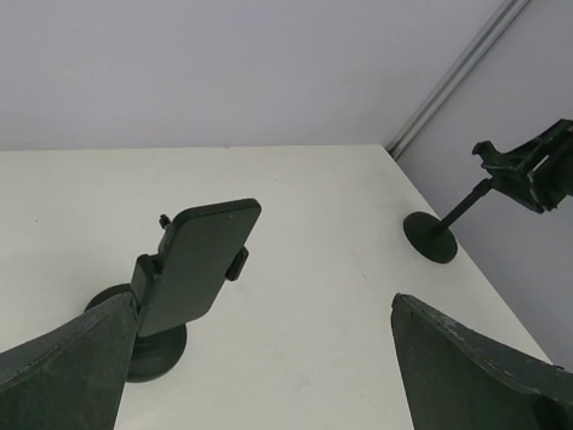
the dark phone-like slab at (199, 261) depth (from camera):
34 cm
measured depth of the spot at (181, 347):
50 cm
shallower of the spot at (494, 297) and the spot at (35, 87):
the spot at (35, 87)
